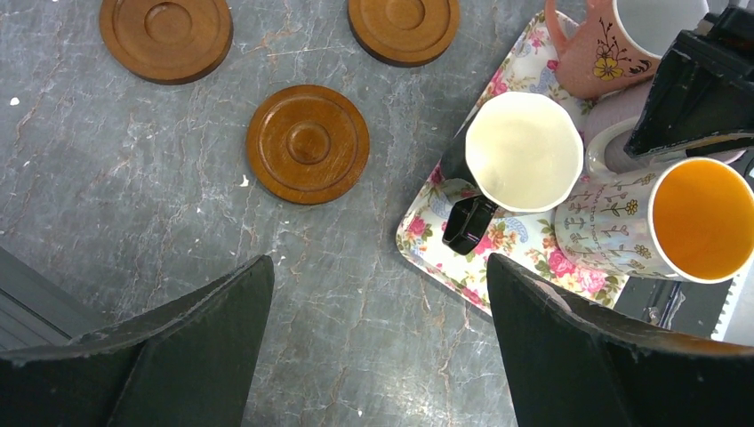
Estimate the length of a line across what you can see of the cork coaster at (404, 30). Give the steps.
True size ≈ 10.0 cm
Opposite edges: (353, 33), (455, 33)
Size in the image = 455 - 353 = 102 px
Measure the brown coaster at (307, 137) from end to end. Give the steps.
True size ≈ 10.7 cm
Opposite edges: (246, 145), (368, 145)
Size in the image = 368 - 246 = 122 px
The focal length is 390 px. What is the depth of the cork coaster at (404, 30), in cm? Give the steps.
Distance = focal length × true size / size in the image = 390 × 10.0 / 102 = 38.2 cm
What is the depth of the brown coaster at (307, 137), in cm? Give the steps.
Distance = focal length × true size / size in the image = 390 × 10.7 / 122 = 34.2 cm
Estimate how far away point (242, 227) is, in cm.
33.9
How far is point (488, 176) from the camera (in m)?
0.259
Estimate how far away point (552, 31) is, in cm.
36.5
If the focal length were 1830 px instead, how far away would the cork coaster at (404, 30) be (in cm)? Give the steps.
Distance = focal length × true size / size in the image = 1830 × 10.0 / 102 = 179.4 cm
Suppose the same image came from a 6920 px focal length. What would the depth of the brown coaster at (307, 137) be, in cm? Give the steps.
Distance = focal length × true size / size in the image = 6920 × 10.7 / 122 = 606.9 cm
